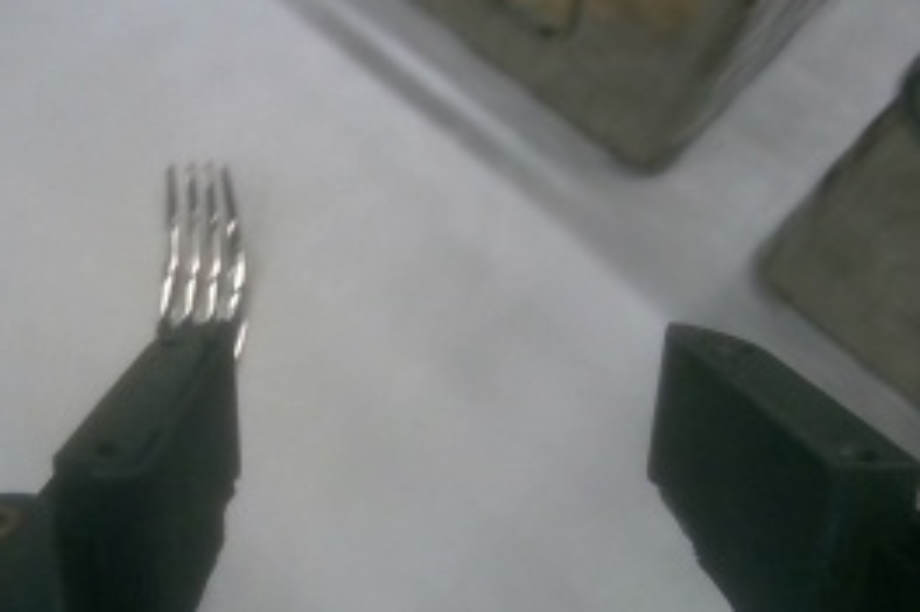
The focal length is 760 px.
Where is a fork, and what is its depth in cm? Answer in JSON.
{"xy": [204, 281], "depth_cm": 21.1}
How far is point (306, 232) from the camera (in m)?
0.213
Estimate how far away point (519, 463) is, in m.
0.189
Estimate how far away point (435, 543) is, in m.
0.185
